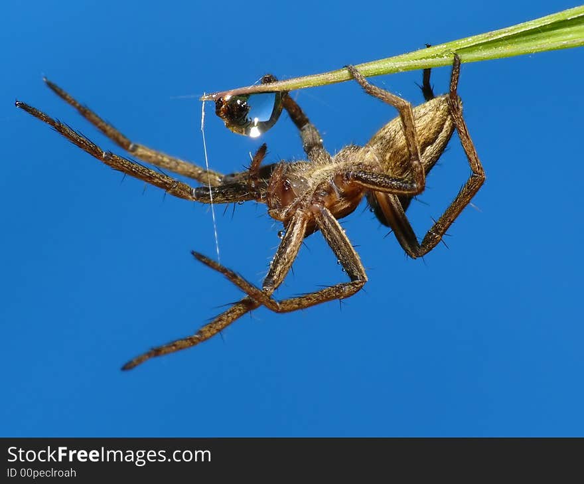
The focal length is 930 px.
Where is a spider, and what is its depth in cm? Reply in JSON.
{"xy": [311, 190], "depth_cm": 5.5}
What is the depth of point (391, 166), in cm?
5.7
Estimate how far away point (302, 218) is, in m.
0.054
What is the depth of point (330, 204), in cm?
5.5
